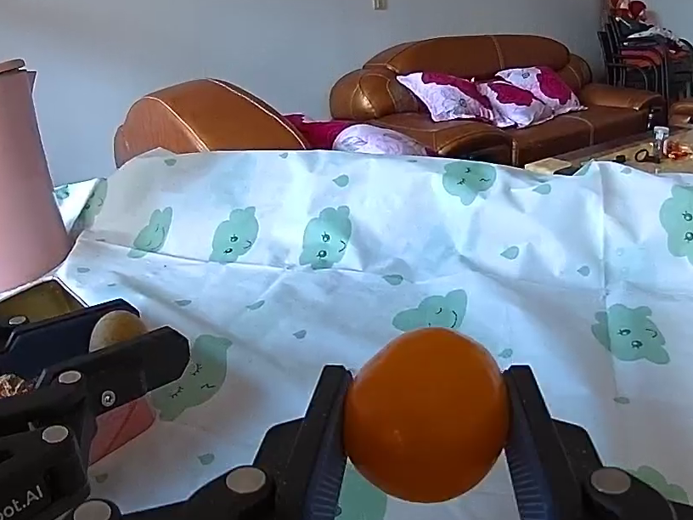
To place the orange located at [427, 410] at the pink kettle, the robot would have to move it horizontally to the left in the image.
The way the orange located at [427, 410] must go, vertically in the frame, to land at the pink kettle is up.
the depth move for the pink kettle to reach the orange located at [427, 410], relative to the camera, is closer
